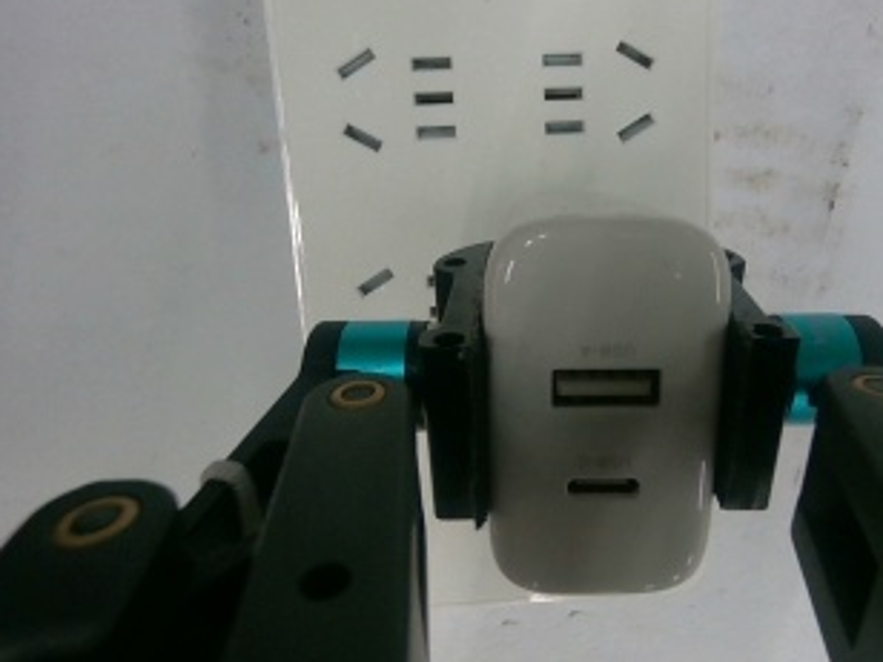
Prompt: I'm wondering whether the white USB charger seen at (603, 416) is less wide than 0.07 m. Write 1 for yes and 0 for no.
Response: 1

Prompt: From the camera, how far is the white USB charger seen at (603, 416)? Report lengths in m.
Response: 0.085 m.

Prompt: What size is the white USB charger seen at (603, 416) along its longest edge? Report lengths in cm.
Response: 5.5 cm.

